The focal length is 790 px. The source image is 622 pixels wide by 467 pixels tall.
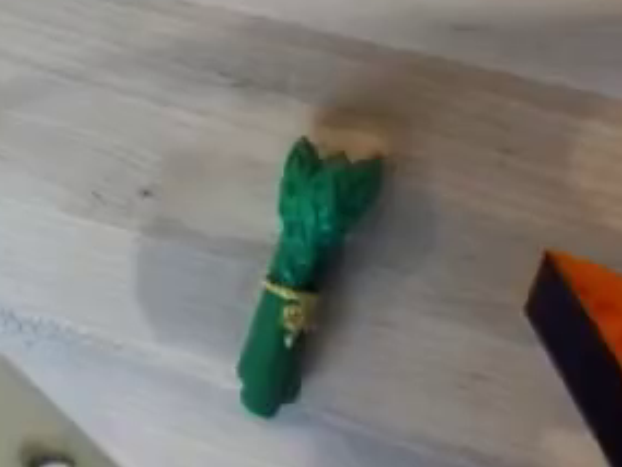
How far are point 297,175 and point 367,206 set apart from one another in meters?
0.03

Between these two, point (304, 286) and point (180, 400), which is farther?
point (180, 400)

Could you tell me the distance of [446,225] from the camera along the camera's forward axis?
311mm

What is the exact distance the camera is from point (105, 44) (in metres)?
0.31

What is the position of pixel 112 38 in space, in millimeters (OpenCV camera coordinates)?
(-79, -78, 311)

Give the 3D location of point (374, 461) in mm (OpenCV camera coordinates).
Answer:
(24, 89, 319)

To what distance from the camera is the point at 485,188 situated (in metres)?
0.31

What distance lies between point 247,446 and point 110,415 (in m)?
0.06

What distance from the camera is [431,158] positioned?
0.31 m

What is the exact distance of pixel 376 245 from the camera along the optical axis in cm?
31.2

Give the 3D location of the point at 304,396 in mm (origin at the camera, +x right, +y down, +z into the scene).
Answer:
(-3, 64, 317)

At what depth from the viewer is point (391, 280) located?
0.31 m

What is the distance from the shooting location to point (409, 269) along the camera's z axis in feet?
1.02

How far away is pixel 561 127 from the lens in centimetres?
30.8

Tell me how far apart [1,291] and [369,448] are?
16.4 cm

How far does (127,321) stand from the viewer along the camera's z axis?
317 millimetres

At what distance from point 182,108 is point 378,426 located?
0.15 meters

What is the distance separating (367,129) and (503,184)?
0.171 feet

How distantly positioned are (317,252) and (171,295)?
0.07 m
